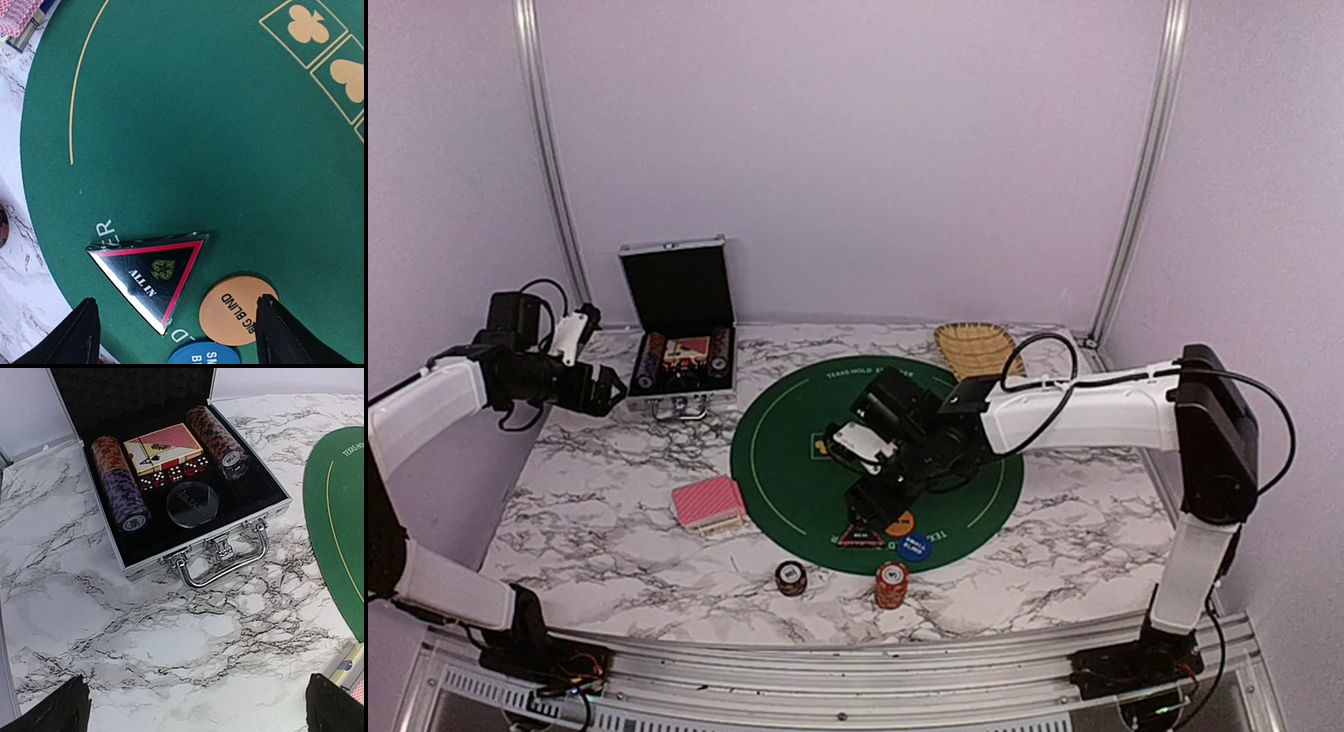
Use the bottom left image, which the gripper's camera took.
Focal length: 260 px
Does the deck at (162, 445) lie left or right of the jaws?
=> Left!
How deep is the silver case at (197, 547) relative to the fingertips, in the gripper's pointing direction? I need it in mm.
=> Roughly 192mm.
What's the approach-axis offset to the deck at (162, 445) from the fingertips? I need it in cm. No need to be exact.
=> Something like 29cm.
